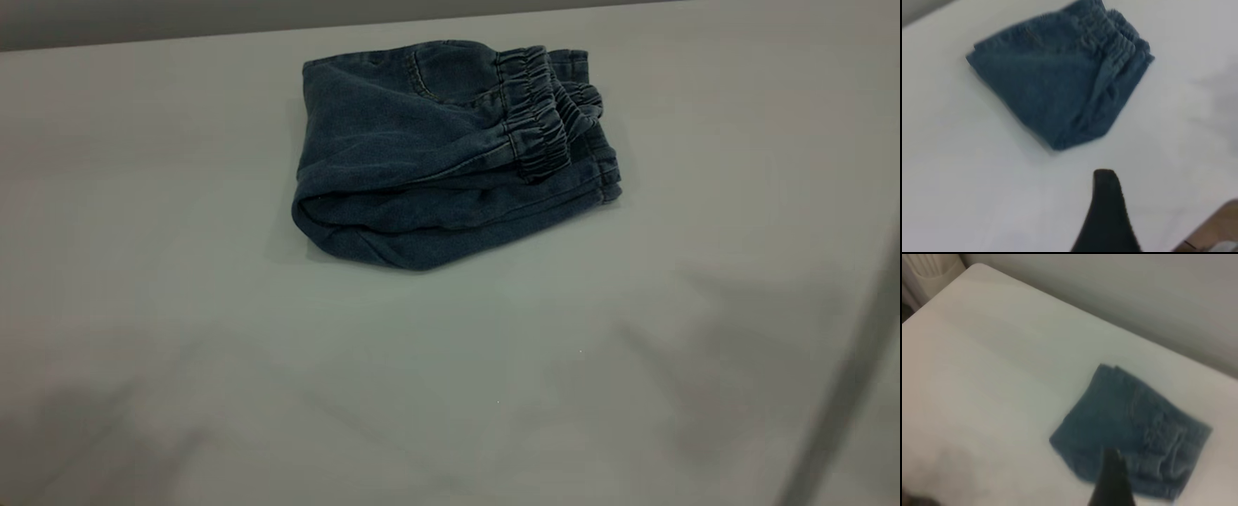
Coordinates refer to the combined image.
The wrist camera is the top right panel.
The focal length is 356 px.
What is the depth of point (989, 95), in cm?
61.2
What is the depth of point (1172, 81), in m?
0.65
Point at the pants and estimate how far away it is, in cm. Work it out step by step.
Position in the image: (1057, 82)
Endpoints: (1014, 113), (1120, 13)
Size in pixels = √((1120 - 1014)² + (113 - 13)²) = 146 px
True size ≈ 25.6 cm
Distance = focal length · true size / size in pixels = 356 · 25.6 / 146 = 62.4 cm
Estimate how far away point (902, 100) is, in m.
0.60
